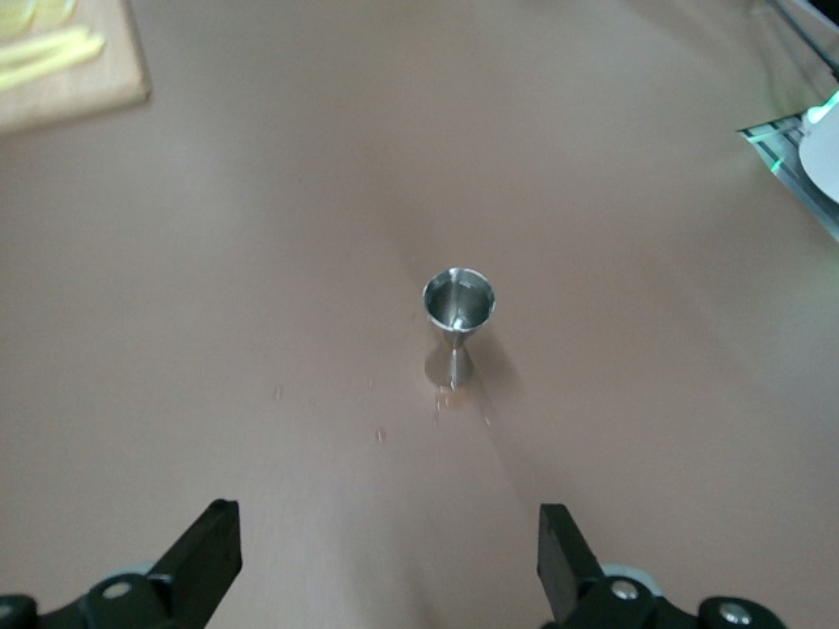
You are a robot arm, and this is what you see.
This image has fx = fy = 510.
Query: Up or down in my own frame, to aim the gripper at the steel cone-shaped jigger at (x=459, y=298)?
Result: up
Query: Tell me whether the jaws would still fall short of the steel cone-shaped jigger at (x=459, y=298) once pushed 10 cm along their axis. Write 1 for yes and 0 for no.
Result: 1
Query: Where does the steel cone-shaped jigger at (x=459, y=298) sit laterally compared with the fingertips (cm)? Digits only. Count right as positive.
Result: 3.5
